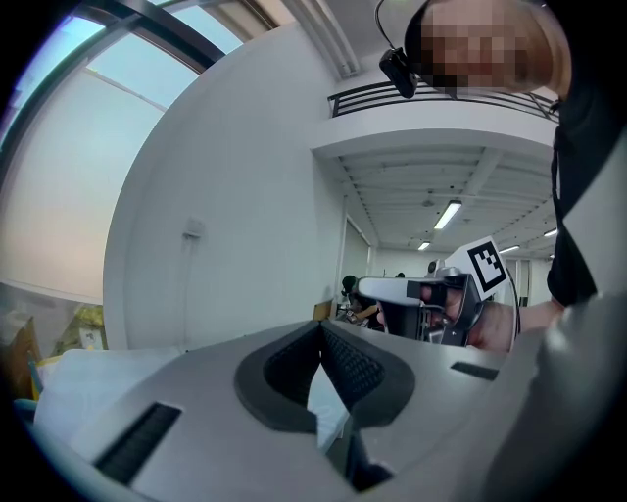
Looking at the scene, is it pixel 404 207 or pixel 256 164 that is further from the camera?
pixel 404 207

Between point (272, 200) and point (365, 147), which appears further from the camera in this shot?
point (365, 147)

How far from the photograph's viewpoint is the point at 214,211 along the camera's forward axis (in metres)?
0.690

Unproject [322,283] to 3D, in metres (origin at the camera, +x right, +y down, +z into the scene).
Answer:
(0.099, 0.455, 1.914)

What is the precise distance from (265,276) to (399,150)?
208.0 cm

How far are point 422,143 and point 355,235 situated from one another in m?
2.723

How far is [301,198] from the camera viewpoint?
1.380m

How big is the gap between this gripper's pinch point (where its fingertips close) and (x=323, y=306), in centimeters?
195.3

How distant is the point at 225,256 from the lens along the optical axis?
2.532ft

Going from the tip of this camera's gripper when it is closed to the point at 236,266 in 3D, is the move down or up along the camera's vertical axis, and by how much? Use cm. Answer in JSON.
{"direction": "down", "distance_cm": 4.9}

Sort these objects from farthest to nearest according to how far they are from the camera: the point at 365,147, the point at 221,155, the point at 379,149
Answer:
the point at 379,149 > the point at 365,147 > the point at 221,155

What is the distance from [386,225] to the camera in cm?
402.5

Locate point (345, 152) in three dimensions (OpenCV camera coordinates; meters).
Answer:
(0.329, -1.062, 1.432)

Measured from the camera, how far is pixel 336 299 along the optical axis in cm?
221.6

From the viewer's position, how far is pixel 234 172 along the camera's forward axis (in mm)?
764

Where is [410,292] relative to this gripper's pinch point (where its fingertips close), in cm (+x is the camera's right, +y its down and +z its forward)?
(9.9, -0.5, 3.5)

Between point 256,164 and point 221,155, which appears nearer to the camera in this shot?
point 221,155

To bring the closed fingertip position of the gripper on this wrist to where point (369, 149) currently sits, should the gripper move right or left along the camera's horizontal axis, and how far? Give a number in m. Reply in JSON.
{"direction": "right", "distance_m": 0.563}

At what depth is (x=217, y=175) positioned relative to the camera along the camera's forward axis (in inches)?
26.51

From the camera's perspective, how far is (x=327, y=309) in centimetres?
202.8

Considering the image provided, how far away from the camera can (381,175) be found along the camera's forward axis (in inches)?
80.77

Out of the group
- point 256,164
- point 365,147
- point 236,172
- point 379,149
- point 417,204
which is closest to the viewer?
point 236,172

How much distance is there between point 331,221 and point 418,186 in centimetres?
161.4

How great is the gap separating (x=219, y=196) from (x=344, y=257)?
2.587 metres

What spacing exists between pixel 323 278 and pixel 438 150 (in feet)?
7.203

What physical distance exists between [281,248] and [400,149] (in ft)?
6.058

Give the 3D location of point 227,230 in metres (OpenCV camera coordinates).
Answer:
(-0.501, -0.106, 0.773)
